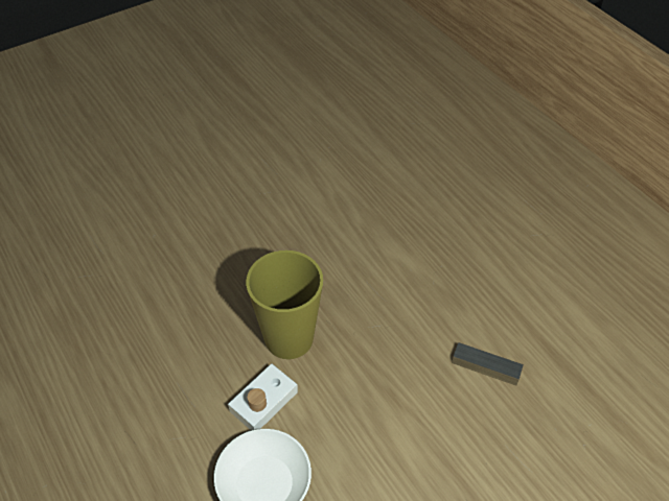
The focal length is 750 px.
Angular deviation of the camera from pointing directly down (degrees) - 39°
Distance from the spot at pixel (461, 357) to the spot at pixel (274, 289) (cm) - 21.1 cm
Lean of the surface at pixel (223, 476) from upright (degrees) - 36°
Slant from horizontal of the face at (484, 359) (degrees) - 0°
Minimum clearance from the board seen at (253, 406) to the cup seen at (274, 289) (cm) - 1.6 cm
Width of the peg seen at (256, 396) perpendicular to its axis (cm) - 1.8 cm
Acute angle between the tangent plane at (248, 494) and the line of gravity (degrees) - 90°
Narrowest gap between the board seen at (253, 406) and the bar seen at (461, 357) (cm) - 16.8 cm
